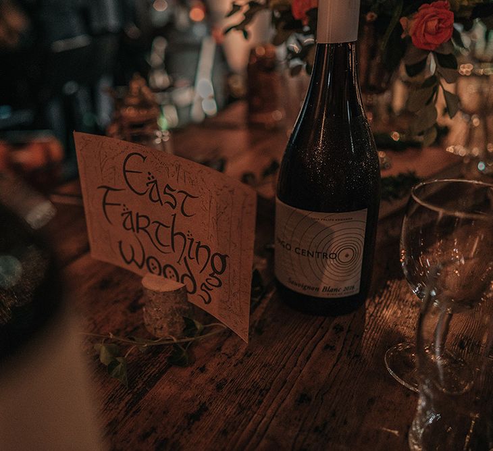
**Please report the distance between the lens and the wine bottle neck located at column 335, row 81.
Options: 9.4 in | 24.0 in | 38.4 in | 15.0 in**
24.0 in

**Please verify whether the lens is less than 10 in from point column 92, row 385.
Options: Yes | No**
No

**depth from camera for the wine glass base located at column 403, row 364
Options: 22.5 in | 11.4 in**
22.5 in

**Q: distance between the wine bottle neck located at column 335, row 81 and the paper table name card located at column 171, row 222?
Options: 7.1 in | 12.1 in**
7.1 in

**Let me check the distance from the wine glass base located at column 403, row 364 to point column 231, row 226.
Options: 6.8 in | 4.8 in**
6.8 in

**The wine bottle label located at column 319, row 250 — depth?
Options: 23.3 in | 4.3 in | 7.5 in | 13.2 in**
23.3 in

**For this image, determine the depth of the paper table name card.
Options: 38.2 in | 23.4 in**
23.4 in

